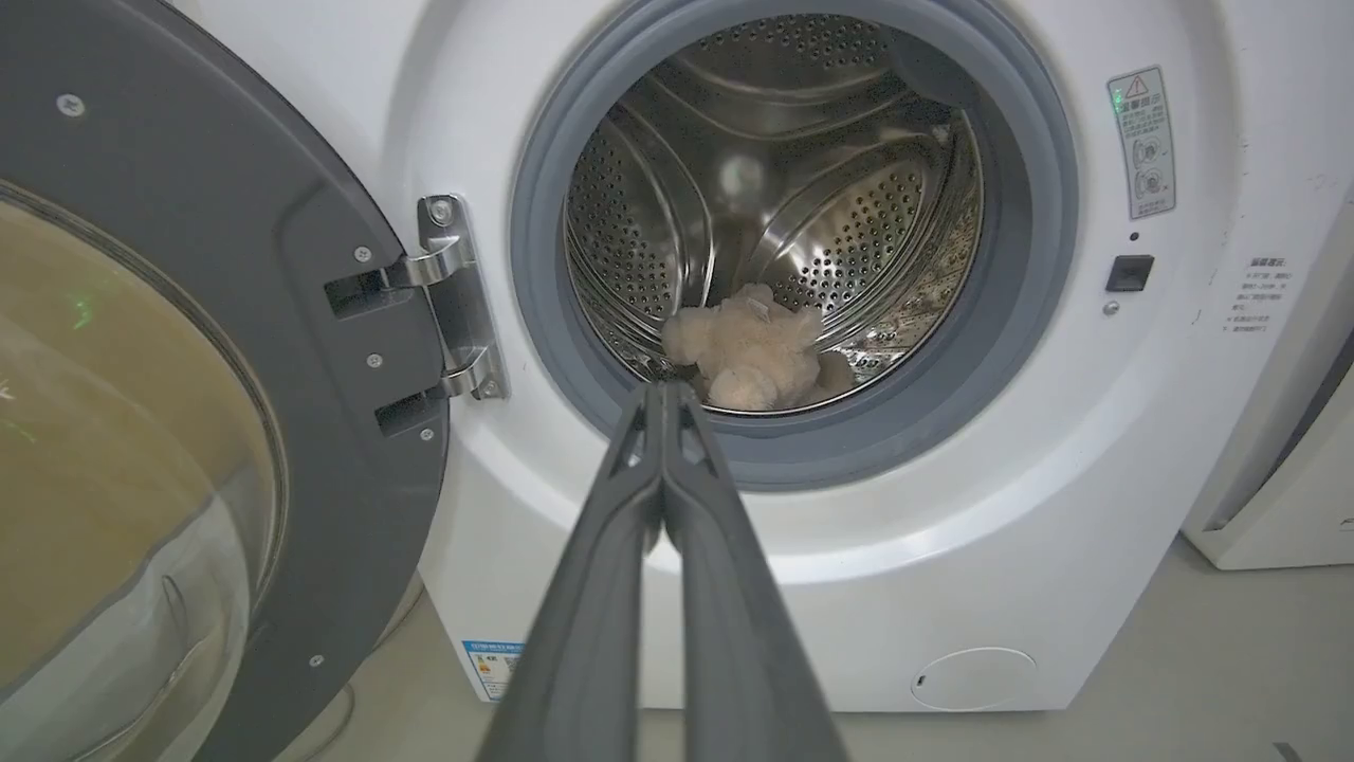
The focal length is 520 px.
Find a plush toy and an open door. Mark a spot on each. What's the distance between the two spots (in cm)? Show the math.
Plush toy: at (754, 347), depth ≈ 54.0 cm
Open door: at (213, 372), depth ≈ 22.7 cm
Gap in the image plane ≈ 29.2 cm
Depth gap = 54.0 - 22.7 = 31.3 cm
Total distance = sqrt(gap in the image plane^2 + depth gap^2) = sqrt(29.2^2 + 31.3^2) = 42.8 cm
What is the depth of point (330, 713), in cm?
58.5
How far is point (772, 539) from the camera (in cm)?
43.4
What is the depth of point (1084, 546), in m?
0.39
